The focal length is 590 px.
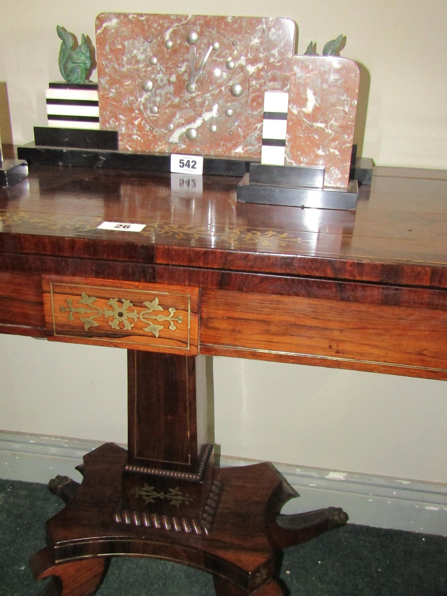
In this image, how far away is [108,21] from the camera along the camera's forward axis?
1.17m

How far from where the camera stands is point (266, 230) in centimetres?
87

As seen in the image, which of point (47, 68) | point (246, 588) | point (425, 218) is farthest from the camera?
point (47, 68)

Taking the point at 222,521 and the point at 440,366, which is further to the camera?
the point at 222,521

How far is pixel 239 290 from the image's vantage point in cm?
82

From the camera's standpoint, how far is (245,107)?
1.18 metres

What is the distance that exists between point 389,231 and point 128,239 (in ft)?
1.27

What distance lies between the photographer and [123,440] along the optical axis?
1.68 metres

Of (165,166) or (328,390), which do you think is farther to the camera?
(328,390)

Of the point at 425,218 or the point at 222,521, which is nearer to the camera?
the point at 425,218

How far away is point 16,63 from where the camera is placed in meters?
1.36

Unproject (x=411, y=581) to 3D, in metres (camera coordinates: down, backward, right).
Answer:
(0.70, -1.45, 0.46)

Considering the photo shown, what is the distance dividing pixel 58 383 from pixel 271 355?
949 mm

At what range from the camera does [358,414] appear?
1530mm

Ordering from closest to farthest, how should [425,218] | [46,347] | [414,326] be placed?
1. [414,326]
2. [425,218]
3. [46,347]

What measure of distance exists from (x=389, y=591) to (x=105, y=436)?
847 millimetres

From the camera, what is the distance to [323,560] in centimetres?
151

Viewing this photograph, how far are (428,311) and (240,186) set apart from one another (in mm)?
391

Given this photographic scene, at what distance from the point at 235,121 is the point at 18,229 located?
20.7 inches

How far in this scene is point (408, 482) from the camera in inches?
61.9

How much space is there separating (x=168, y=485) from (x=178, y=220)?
0.61 m

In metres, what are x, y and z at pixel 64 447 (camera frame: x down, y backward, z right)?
(0.43, -1.70, -0.46)

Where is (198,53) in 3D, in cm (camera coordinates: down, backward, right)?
(-47, -116, -5)
